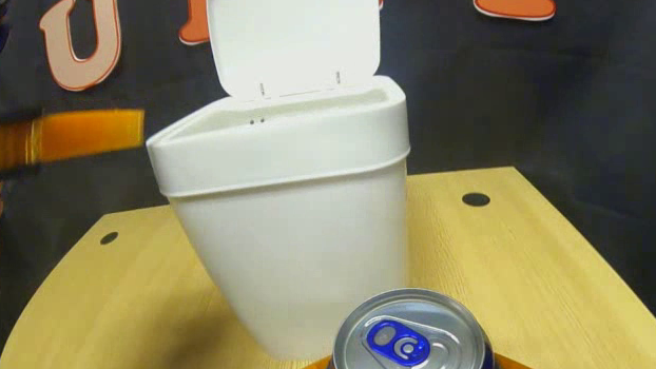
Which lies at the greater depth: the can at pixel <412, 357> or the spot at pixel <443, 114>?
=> The spot at pixel <443, 114>.
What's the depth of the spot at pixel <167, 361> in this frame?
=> Approx. 33.5 cm.
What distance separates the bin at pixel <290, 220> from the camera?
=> Approx. 23.3 cm.
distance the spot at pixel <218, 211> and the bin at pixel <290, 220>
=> Approx. 5.2 cm.
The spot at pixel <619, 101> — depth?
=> Approx. 44.6 cm.
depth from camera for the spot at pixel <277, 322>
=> Approx. 29.2 cm.
